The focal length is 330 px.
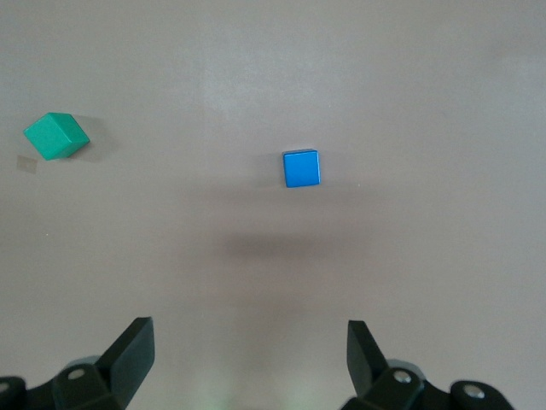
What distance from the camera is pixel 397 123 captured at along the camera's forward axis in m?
0.512

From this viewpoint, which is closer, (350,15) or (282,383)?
(350,15)

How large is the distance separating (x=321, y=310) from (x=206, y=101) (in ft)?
1.318

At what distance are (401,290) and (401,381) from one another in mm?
523

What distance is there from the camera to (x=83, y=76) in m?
0.486

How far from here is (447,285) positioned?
1.907ft

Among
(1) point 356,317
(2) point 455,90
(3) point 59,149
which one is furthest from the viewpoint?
(1) point 356,317

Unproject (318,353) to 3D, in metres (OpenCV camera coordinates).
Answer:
(0.080, 0.272, 0.609)

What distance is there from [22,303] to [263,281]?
0.424 meters

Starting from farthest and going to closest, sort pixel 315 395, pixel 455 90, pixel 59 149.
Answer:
pixel 315 395, pixel 455 90, pixel 59 149

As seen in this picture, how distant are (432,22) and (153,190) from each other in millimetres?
491

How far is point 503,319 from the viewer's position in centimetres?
60.0

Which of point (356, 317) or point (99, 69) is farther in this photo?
point (356, 317)

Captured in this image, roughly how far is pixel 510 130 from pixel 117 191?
635 mm

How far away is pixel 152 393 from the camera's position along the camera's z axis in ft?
2.048

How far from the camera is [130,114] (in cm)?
50.0

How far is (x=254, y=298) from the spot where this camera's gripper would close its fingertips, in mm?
428

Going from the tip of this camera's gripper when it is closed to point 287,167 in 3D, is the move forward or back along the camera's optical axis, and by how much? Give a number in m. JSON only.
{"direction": "forward", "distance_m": 0.311}

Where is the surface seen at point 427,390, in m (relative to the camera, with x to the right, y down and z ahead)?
(0.048, 0.058, 0.103)

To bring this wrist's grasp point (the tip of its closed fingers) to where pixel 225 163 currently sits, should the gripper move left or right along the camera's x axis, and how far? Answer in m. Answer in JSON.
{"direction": "left", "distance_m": 0.067}

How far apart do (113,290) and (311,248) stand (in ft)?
1.152

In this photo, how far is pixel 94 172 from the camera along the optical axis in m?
0.521

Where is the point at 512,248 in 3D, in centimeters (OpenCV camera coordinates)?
(41.1, 7.2, 56.6)

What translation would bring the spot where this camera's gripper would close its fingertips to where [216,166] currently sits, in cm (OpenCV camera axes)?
(-8.2, -12.2, 35.9)

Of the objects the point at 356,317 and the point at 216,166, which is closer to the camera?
the point at 216,166

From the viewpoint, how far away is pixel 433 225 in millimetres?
553

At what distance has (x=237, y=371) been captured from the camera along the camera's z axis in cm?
61.6
